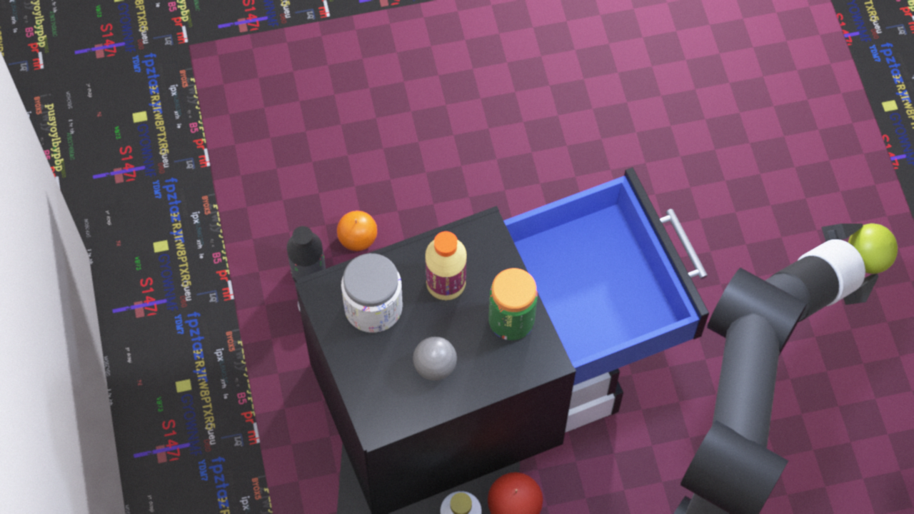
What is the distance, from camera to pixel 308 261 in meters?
2.549

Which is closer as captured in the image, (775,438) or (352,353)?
(352,353)

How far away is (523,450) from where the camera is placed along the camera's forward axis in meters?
2.472

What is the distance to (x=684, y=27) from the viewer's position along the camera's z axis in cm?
283.8

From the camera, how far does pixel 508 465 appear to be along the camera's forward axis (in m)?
2.504

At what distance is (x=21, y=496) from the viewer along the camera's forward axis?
215.2cm

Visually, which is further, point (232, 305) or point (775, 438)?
point (232, 305)

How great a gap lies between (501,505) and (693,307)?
39.0 cm

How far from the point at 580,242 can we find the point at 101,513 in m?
0.981

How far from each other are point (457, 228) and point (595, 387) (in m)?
0.297

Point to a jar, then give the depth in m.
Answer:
(372, 293), 2.207 m

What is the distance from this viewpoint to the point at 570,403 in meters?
2.416

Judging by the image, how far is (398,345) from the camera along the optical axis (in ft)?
7.472

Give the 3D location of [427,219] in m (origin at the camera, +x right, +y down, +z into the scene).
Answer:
(-0.046, -0.058, 2.681)

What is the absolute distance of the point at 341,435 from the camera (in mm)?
2482

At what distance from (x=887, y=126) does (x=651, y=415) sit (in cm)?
128.0

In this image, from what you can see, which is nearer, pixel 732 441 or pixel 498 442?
pixel 732 441

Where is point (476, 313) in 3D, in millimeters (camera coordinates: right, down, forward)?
(26, 76, 2298)
